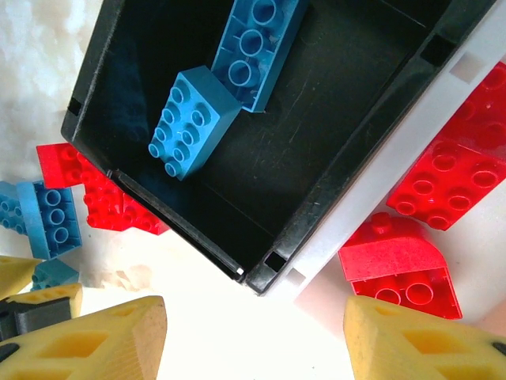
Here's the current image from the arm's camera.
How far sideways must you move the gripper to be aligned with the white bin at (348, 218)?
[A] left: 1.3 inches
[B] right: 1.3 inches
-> [B] right: 1.3 inches
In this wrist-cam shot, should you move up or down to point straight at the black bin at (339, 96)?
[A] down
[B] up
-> [B] up
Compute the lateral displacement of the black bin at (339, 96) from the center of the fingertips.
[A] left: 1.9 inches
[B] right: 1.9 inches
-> [B] right: 1.9 inches
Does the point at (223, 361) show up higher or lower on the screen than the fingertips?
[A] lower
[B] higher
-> [A] lower
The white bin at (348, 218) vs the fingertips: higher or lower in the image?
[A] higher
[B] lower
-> [A] higher
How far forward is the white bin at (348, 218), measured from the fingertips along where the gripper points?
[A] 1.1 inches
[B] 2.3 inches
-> [A] 1.1 inches
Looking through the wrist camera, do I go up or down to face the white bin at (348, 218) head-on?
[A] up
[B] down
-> [A] up
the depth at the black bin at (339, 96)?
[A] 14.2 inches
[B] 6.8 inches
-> [B] 6.8 inches
